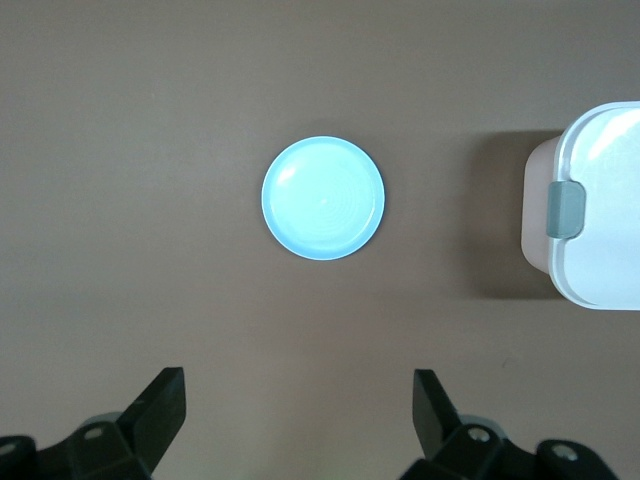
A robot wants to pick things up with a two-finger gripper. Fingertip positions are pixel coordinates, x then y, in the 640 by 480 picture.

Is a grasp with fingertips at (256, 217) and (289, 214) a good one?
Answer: Yes

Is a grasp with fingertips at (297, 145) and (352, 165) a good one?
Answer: No

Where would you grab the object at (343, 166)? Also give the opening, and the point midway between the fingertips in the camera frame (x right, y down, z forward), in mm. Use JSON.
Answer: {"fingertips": [[300, 135], [315, 177]], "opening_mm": 69, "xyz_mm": [-23, -134, 593]}

